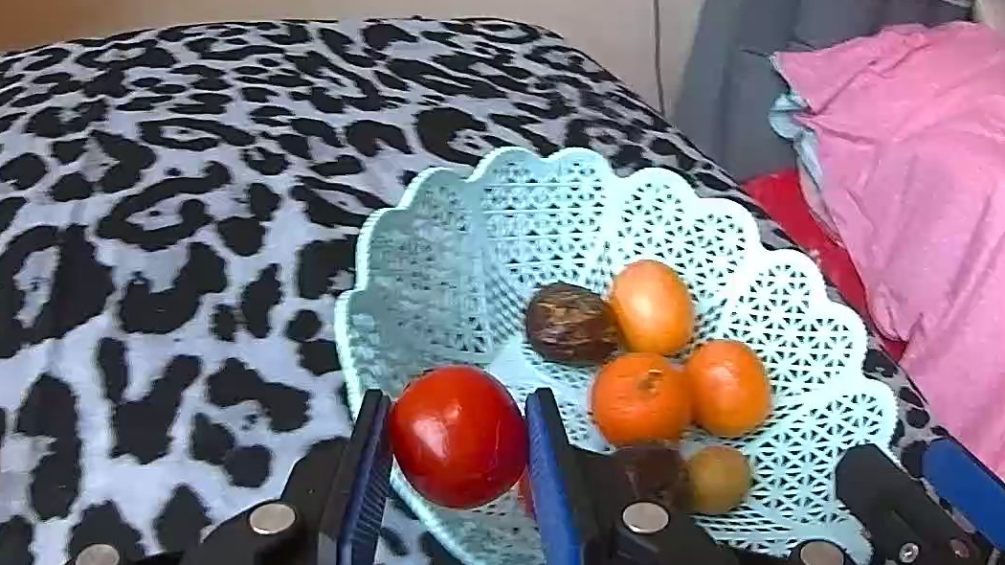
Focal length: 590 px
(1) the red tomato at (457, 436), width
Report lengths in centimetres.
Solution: 2.7
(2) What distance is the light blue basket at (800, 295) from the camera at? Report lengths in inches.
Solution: 9.5
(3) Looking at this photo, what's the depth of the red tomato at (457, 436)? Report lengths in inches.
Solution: 4.3
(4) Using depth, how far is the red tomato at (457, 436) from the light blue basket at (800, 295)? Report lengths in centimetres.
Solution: 20.8
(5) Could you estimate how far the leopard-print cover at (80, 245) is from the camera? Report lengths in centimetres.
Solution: 23.8
